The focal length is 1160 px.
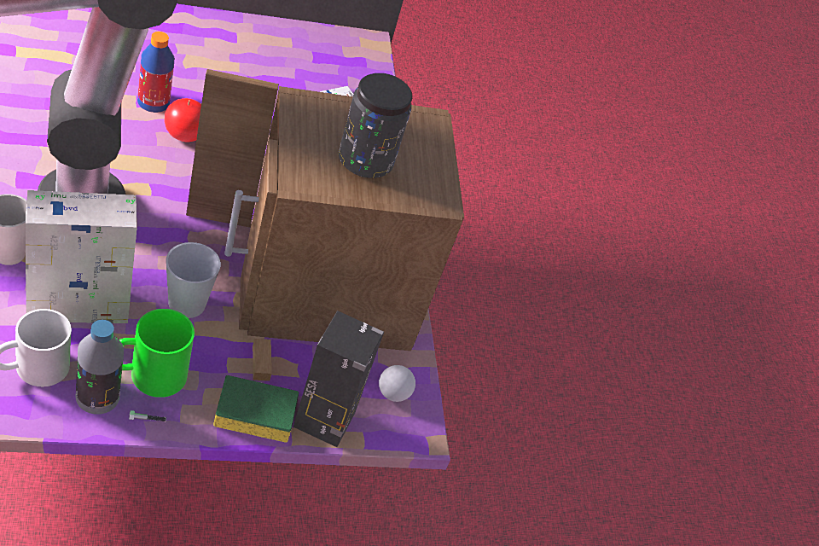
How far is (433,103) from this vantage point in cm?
346.4

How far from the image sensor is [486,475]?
103.60 inches

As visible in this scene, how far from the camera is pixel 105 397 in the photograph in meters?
1.65

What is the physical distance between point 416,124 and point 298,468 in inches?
40.22

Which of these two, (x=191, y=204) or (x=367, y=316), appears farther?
(x=191, y=204)

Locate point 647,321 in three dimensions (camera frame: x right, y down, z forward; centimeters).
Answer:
(63.3, 12.8, 307.8)

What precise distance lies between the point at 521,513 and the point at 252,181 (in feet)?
3.59

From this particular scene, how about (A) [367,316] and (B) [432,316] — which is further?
(B) [432,316]

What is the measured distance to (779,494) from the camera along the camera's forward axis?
279.8cm

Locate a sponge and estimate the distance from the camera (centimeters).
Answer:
(256, 409), 170.7 centimeters

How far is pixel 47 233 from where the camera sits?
161.6 cm

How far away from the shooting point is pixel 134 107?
2.12 meters

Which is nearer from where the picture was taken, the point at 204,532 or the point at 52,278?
the point at 52,278

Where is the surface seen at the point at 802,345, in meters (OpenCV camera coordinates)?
(1.069, 0.199, 3.156)

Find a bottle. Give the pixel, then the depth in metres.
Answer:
(99,369), 1.599 metres

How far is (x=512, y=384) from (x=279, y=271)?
1.22 m

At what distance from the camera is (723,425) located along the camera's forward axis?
290.1 cm

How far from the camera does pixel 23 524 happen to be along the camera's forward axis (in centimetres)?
229.3

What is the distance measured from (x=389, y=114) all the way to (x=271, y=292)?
0.35 metres
